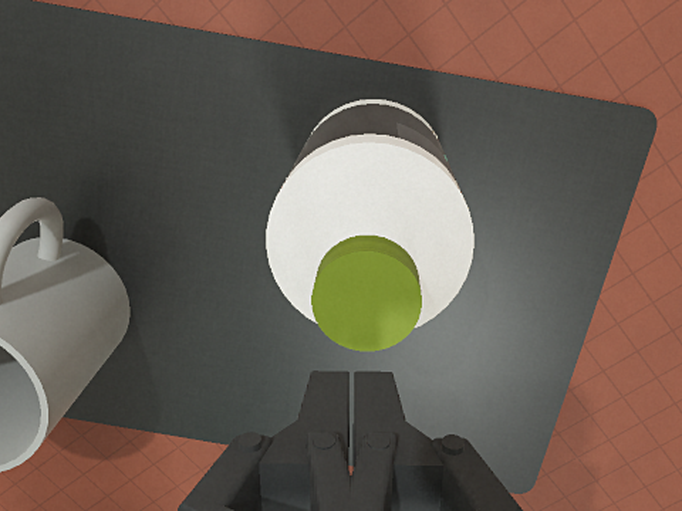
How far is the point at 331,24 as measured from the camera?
289 mm

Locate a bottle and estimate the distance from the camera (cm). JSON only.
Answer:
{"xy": [370, 226], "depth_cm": 18.6}

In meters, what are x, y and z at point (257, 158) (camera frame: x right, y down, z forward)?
(-0.040, -0.047, 0.311)

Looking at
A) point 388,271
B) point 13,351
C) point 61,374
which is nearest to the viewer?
point 388,271

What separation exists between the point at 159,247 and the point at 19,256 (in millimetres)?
65

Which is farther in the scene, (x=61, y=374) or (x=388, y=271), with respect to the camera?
(x=61, y=374)

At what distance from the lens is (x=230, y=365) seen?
354 millimetres

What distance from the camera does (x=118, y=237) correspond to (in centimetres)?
33.0

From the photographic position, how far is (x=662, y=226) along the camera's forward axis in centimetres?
31.3

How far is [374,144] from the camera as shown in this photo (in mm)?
203

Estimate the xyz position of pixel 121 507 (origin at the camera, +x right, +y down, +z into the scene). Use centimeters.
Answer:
(-13.5, 15.5, 39.7)

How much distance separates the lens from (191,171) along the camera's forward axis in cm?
31.5

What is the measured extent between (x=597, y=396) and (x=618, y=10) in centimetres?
19.7

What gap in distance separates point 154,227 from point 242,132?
68 mm

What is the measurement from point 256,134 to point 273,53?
3.8 cm

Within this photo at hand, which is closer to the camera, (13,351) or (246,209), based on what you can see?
(13,351)

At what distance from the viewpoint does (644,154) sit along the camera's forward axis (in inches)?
11.79

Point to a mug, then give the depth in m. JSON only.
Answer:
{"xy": [34, 318], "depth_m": 0.269}

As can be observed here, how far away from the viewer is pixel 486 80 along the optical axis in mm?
292
